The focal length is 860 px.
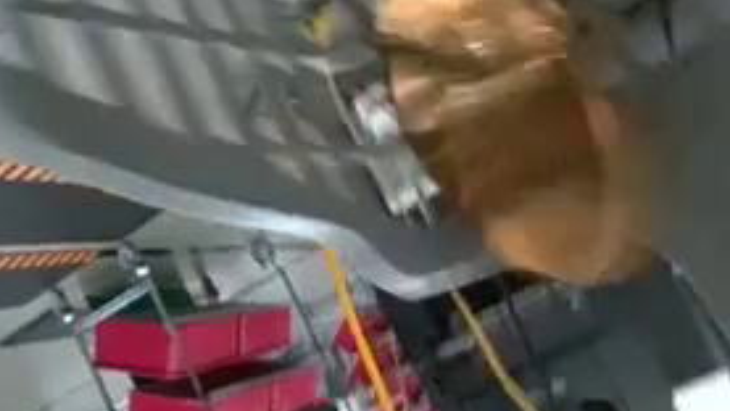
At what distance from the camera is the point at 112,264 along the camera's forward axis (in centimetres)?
339.5

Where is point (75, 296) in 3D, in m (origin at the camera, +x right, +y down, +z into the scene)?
(-1.196, 0.378, 3.491)

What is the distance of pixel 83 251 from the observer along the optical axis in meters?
3.15

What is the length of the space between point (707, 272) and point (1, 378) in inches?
164.36

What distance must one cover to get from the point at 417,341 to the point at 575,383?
1.589ft

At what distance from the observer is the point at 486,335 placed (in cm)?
248.1

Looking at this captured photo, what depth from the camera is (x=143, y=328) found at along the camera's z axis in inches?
132.85

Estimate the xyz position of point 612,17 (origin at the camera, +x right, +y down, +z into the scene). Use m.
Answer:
(0.043, -0.033, 0.154)

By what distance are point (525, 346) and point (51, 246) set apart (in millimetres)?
1643

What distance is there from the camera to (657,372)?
2.30m

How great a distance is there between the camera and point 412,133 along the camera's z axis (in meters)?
0.16

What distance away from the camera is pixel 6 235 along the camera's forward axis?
2.69m

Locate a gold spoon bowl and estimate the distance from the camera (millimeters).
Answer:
(509, 122), 155 millimeters

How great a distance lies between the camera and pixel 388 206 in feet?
0.49

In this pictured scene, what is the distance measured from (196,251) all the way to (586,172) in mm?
3591
